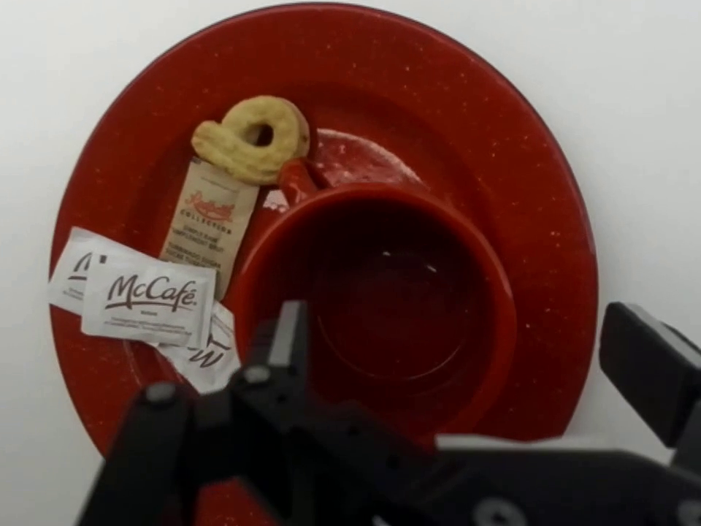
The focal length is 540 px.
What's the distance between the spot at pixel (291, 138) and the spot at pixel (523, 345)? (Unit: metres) 0.138 metres.
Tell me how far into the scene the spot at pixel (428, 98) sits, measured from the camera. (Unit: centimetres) 23.3 centimetres.
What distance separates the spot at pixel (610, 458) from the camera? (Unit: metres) 0.094 metres.
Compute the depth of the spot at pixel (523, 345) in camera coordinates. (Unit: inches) 8.8 inches.
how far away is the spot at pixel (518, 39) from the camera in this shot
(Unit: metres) 0.236 metres.
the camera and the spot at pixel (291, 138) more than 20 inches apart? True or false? False.
